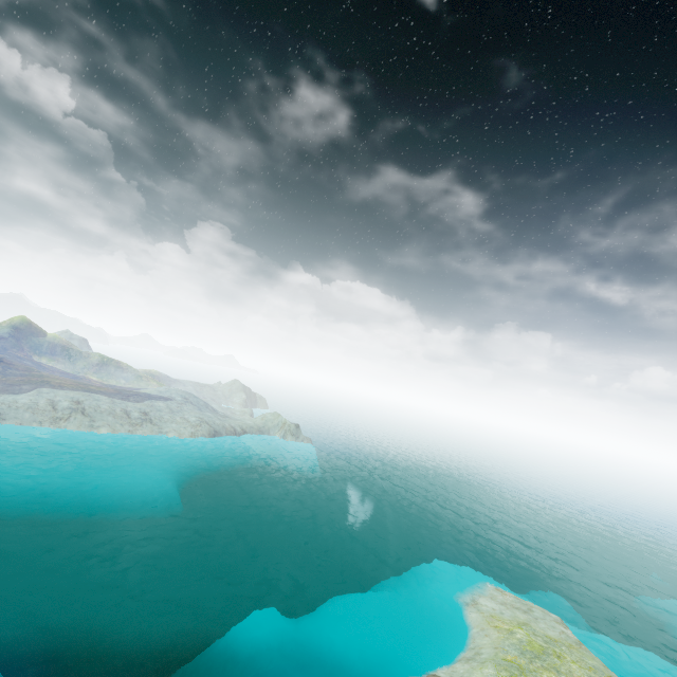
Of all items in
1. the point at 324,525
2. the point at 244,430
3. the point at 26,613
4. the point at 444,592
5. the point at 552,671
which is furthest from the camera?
the point at 244,430

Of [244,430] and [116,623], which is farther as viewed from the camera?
[244,430]

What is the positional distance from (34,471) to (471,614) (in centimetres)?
3601

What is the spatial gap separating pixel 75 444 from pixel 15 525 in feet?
34.4

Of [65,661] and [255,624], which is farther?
[65,661]

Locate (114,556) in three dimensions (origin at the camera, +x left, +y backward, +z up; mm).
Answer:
(19033, -28797, -18583)

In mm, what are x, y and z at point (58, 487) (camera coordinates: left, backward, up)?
(24125, -29188, -12815)

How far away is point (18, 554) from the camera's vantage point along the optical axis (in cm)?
2595

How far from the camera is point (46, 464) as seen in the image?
31.2 metres

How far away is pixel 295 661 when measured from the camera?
50.3 ft

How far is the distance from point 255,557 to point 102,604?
15194 mm

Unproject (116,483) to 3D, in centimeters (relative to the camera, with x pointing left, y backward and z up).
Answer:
(2041, -3117, -1339)

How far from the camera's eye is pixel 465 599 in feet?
70.7

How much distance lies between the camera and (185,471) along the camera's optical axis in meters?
41.9

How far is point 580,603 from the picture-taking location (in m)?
45.6

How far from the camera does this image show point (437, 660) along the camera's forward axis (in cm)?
1639

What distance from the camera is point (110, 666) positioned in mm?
22797

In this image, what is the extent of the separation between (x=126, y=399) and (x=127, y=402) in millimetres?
1152

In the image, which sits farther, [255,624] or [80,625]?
[80,625]

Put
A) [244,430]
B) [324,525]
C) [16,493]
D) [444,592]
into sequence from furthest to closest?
[244,430], [324,525], [16,493], [444,592]

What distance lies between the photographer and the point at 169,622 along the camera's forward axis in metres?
27.3

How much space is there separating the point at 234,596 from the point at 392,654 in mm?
20801

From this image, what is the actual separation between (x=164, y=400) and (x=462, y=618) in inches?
1895
